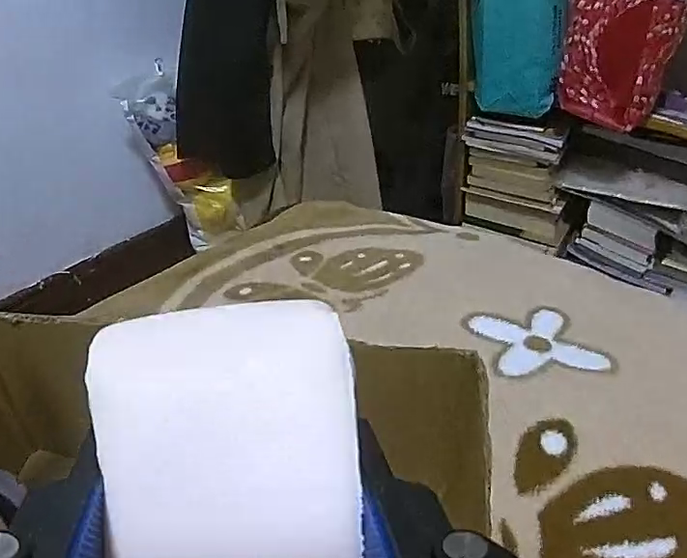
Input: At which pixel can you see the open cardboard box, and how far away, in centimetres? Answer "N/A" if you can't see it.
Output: (426, 414), 24.5 cm
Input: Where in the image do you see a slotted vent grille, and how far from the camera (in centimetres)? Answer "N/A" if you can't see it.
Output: N/A
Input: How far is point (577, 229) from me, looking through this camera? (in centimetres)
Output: 109.7 cm
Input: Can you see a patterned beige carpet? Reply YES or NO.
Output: YES
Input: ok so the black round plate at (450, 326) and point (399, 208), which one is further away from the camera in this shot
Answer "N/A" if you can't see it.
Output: N/A
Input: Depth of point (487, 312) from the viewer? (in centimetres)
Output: 44.8 cm
